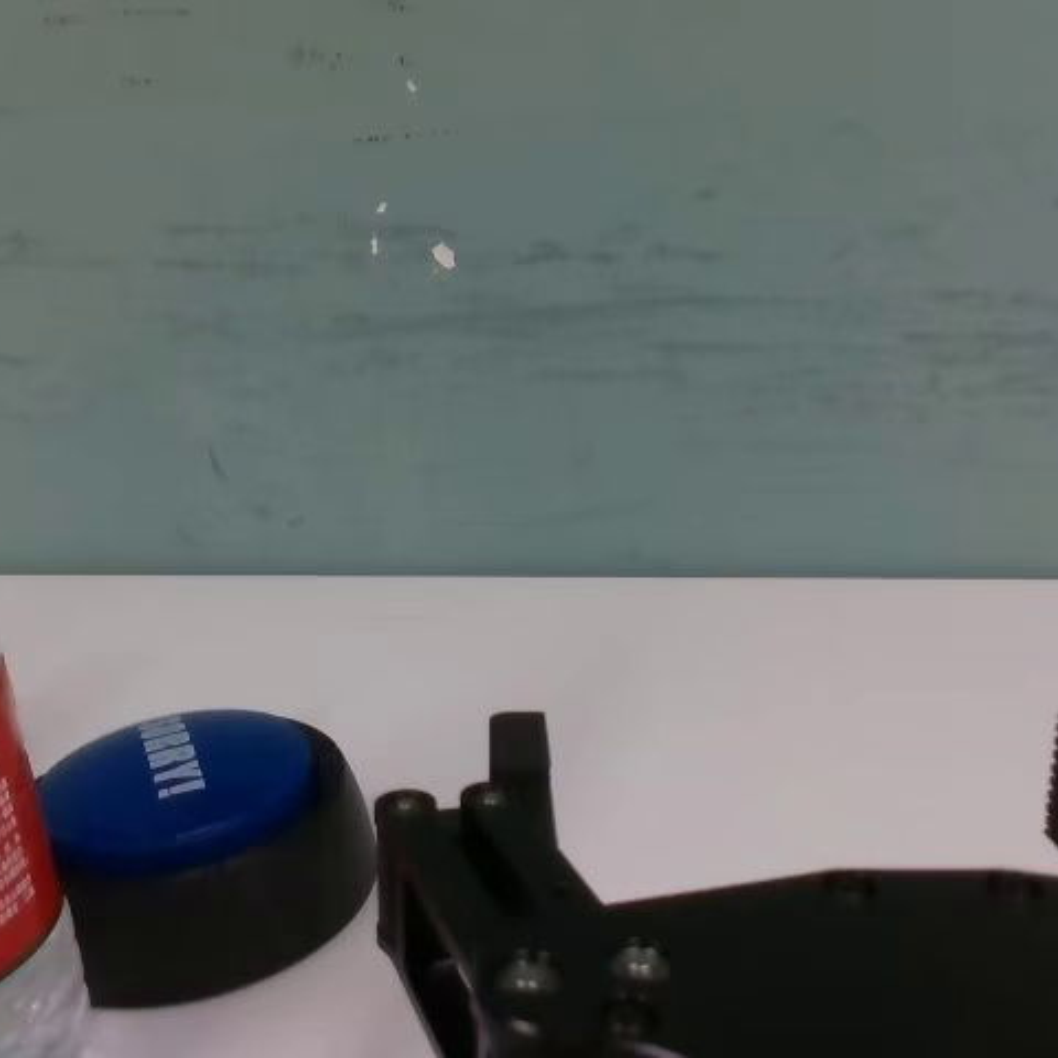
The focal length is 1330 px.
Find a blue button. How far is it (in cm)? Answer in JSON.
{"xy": [195, 805], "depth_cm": 29.1}
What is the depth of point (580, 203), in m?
0.463
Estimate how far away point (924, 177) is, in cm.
43.1
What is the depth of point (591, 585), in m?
0.498
